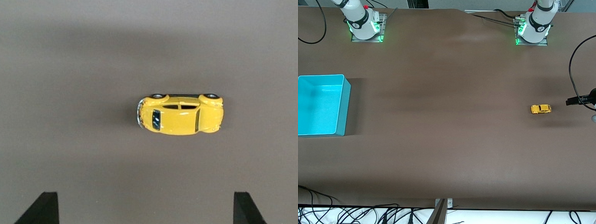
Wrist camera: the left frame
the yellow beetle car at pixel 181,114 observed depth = 35 centimeters
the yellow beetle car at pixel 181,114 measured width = 5 centimeters
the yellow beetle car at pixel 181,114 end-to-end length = 11 centimeters
